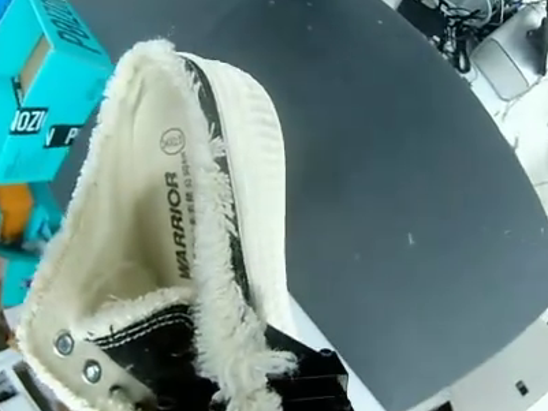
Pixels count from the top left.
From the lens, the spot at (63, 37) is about 0.32 m away.
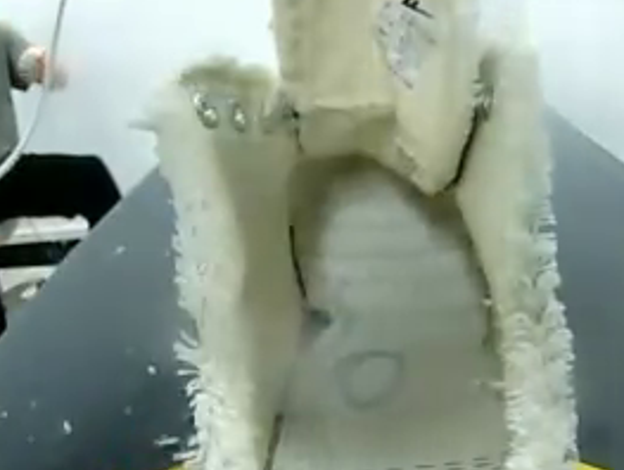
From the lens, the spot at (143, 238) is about 0.26 m away.
